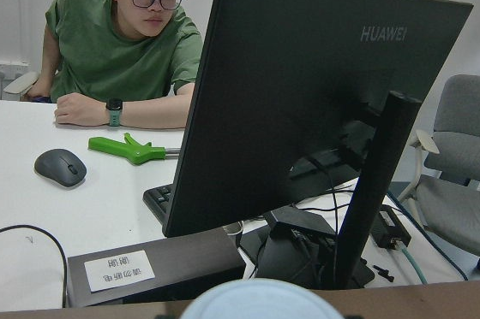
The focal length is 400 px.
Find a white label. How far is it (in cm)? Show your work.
Position in the image: (123, 269)
Opposite edges: (88, 277), (149, 263)
Size in the image = sqrt((149 - 88)^2 + (277 - 263)^2) = 63 px
Physical size: about 7.7 cm
Distance = focal length * physical size / size in the image = 400 * 7.7 / 63 = 48.9 cm
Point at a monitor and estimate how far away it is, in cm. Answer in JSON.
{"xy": [303, 60], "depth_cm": 44.3}
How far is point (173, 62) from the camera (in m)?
1.08
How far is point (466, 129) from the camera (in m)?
1.65
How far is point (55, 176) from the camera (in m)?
0.74
